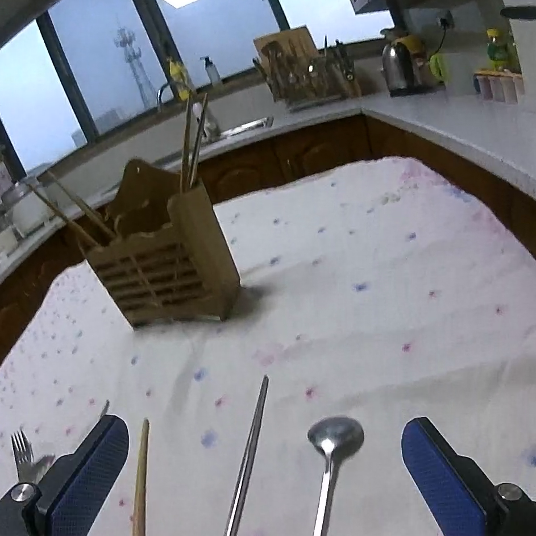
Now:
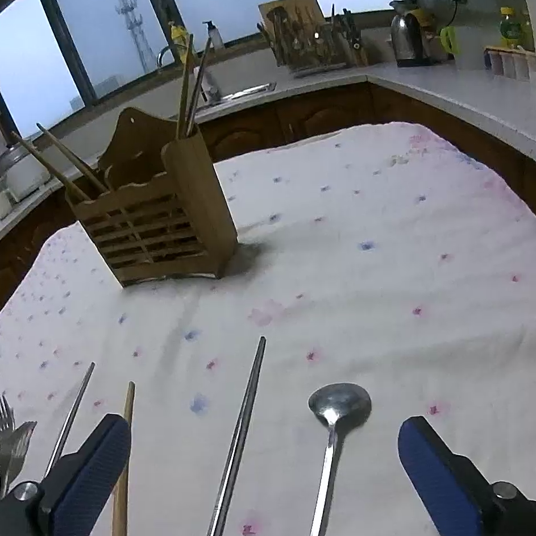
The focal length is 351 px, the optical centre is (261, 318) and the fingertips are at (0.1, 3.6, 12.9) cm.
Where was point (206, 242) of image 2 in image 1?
[210, 287]
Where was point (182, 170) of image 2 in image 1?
[187, 221]
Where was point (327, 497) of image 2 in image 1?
[324, 518]
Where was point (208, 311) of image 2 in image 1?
[214, 352]
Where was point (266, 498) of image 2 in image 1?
[271, 520]
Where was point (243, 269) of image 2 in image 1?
[246, 312]
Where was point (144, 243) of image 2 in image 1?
[153, 288]
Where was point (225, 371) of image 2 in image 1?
[232, 408]
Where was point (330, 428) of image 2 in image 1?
[327, 457]
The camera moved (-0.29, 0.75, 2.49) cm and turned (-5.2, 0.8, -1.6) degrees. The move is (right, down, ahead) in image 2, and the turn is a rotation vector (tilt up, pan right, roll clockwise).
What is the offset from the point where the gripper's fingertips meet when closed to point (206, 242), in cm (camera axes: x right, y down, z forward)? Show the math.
Same point in image 1: (210, 287)
Lens distortion: too large to triangulate
Depth by eye: about 32.5 cm
Right of the camera: about -5.3 cm
Down from the camera: about -7.2 cm
Offset = (right, down, depth) - fingertips = (-5.3, -7.2, 32.5) - (0.1, 3.6, 12.9) = (-5.4, -10.8, 19.6) cm
Would the fingertips close on that exact spot? no
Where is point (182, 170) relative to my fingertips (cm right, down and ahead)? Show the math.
Same point in image 1: (187, 221)
Lens distortion: too large to triangulate
Depth by eye: about 28.5 cm
Right of the camera: about -7.0 cm
Down from the camera: about -13.1 cm
Offset = (right, down, depth) - fingertips = (-7.0, -13.1, 28.5) - (0.1, 3.6, 12.9) = (-7.1, -16.7, 15.6) cm
Would the fingertips close on that exact spot? no
